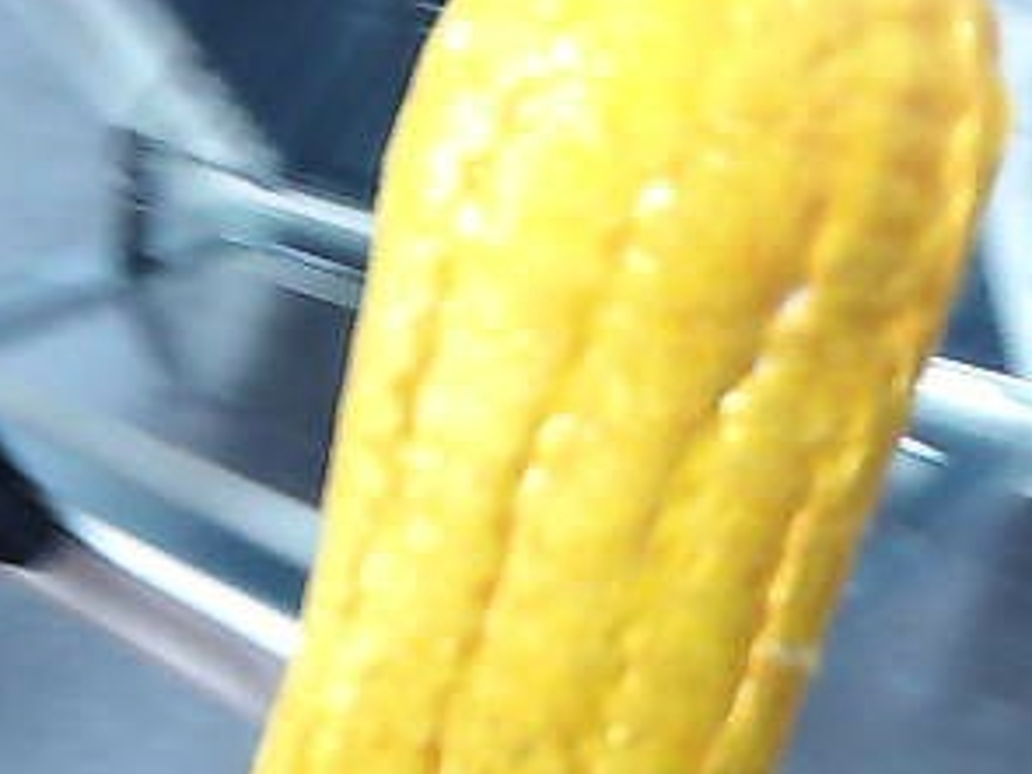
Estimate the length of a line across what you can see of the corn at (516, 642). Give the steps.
Physical span ≈ 3.3 cm
Opposite edges: (316, 573), (785, 735)
Span in the image = √((785 - 316)² + (735 - 573)²) = 496 px
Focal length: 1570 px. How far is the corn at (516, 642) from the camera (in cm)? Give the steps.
Depth = focal length · physical span / span in the image = 1570 · 3.3 / 496 = 10.4 cm
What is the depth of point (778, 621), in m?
0.102
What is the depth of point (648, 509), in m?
0.099
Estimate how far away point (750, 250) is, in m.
0.094
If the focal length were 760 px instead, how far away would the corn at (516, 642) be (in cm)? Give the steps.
Depth = focal length · physical span / span in the image = 760 · 3.3 / 496 = 5.1 cm
